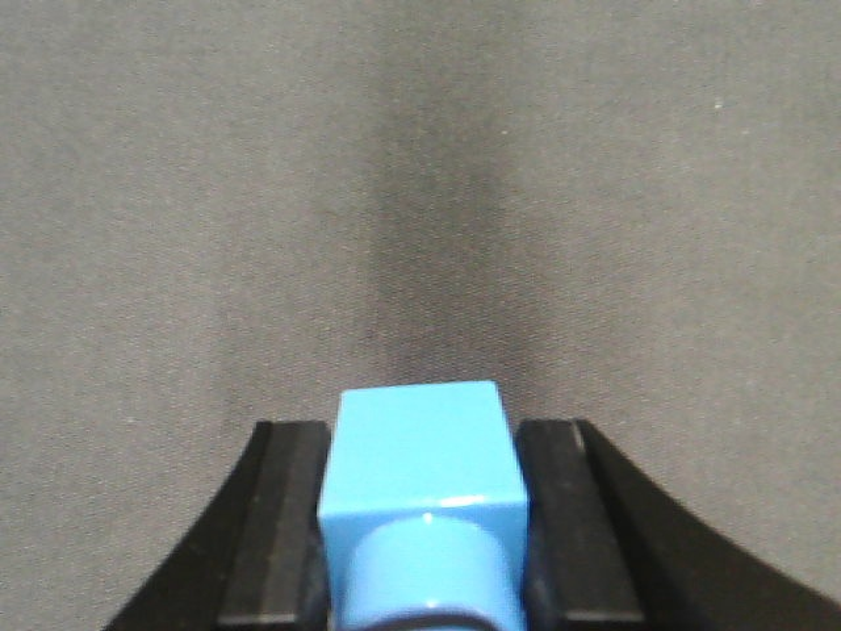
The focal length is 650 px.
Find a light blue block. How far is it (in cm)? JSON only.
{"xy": [425, 502], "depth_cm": 8.5}
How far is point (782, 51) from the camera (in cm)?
27.6
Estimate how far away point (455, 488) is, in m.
0.09
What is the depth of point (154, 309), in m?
0.27
